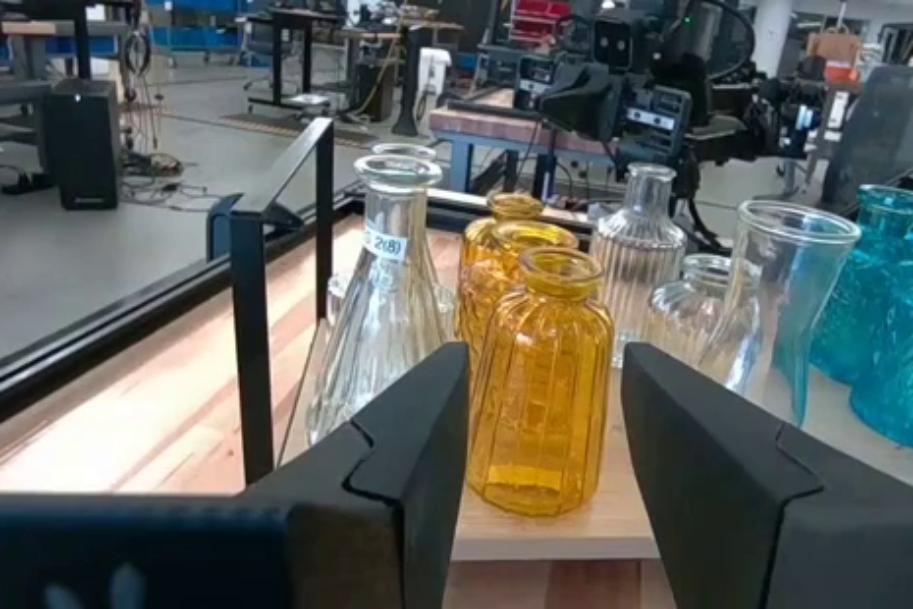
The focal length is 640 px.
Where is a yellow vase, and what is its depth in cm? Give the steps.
Location: (540, 384)
Opposite edges: (529, 515), (554, 249)
Apparent span = sqrt((554 - 529)^2 + (515 - 249)^2) = 267 px
Actual span ≈ 11.9 cm
Depth = focal length * actual span / apparent span = 640 * 11.9 / 267 = 28.5 cm
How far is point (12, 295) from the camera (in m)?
2.26
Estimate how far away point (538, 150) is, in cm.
187.3
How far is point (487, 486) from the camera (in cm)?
28.6
